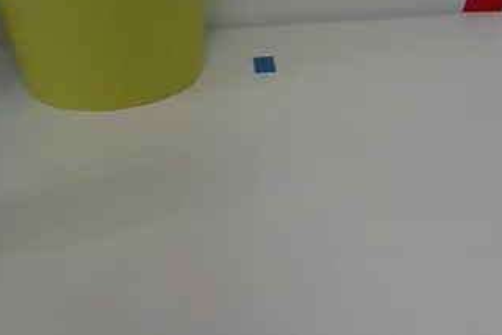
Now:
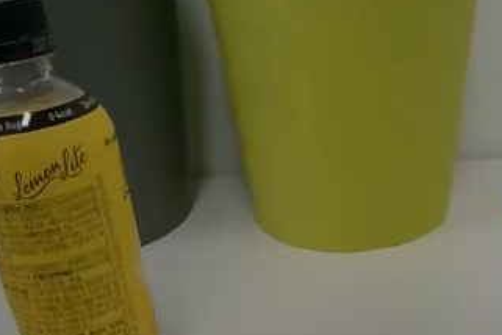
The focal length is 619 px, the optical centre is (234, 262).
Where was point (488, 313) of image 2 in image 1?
[217, 153]
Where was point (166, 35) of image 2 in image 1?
out of view
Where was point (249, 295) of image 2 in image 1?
[11, 151]
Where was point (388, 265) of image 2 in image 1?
[141, 120]
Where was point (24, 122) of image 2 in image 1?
out of view
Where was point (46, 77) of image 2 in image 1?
out of view
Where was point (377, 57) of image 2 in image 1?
out of view
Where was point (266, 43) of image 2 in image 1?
out of view
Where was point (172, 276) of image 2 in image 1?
out of view
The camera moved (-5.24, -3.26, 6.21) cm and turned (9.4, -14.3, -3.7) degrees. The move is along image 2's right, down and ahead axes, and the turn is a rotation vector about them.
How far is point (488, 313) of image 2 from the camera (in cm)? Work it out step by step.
Same point in image 1: (217, 153)
Lens distortion: small
With the camera's turn undone = (217, 153) rotated by (-9.4, 14.3, 3.7) degrees = (377, 259)
Shift in x = 377 - 488 = -111 px
Pixels from centre = 377 - 234 = 143 px
Depth = (focal length * move right - pixels from centre * move ahead) / shift = (619 * (-5.24) - 143 * 6.21) / (-111) = (-3243.56 - 888.03) / (-111) = -4131.59 / (-111) = 37.2 cm
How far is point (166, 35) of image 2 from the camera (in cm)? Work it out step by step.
Same point in image 1: out of view, so can't triangulate
Estimated depth ~ 45.8 cm
